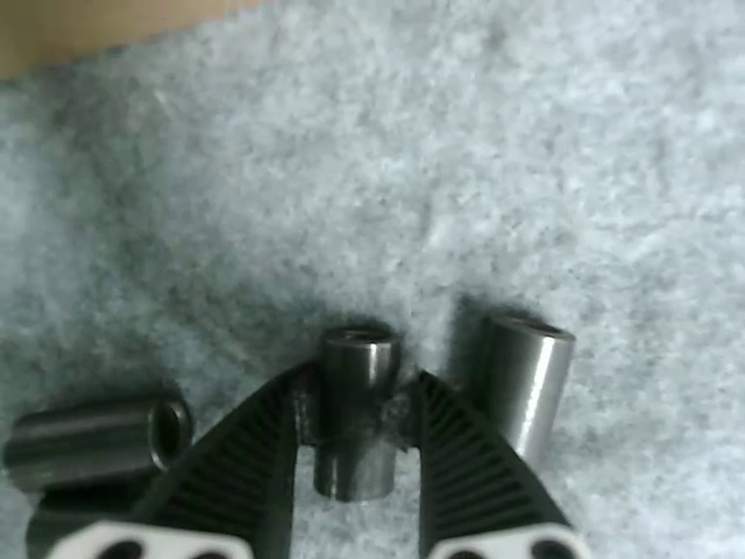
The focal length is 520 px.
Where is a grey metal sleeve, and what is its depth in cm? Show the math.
Pixel: (97, 443)
Opposite edges: (93, 406), (103, 480)
Size in pixels = √((103 − 93)² + (480 − 406)²) = 75 px
Actual size ≈ 1.5 cm
Depth = focal length × actual size ÷ size in pixels = 520 × 1.5 ÷ 75 = 10.4 cm
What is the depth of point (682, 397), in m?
0.11
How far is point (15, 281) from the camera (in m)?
0.12
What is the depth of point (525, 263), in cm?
11.0
